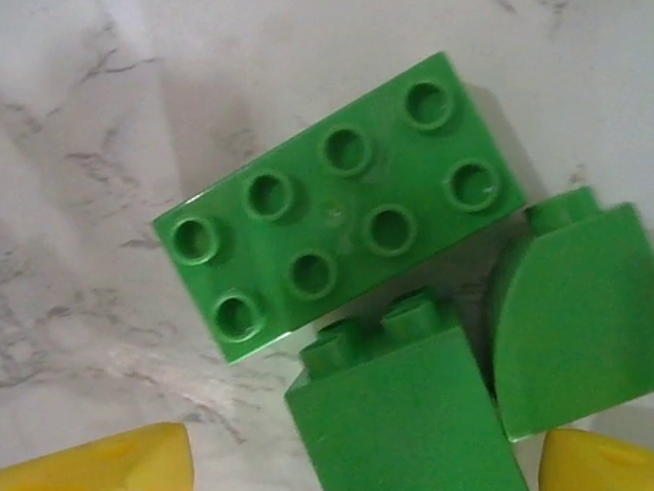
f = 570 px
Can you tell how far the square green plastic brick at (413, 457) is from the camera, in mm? 90 mm.
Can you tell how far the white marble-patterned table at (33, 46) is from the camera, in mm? 133 mm.
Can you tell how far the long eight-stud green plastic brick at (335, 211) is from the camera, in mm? 102 mm.
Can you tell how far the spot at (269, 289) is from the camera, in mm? 104 mm.
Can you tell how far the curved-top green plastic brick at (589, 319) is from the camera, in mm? 85 mm.
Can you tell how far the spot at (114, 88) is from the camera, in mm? 130 mm.
